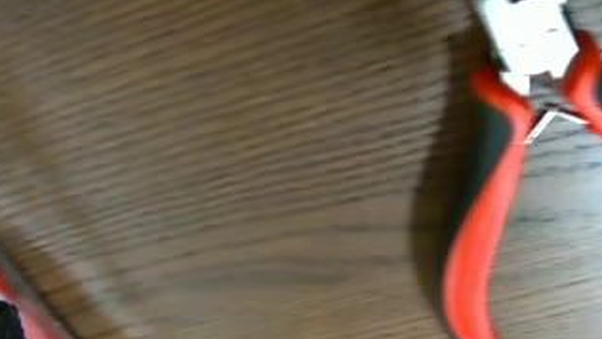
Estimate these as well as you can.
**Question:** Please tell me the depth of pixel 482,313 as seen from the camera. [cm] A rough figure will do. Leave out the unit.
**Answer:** 15

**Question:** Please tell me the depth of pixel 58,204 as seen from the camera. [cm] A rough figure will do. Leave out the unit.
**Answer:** 15

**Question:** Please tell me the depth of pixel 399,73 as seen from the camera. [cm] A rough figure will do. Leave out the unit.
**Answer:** 13

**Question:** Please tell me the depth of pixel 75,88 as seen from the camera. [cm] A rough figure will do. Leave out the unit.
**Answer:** 13

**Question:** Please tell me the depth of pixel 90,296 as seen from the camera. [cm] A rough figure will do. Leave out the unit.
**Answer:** 17

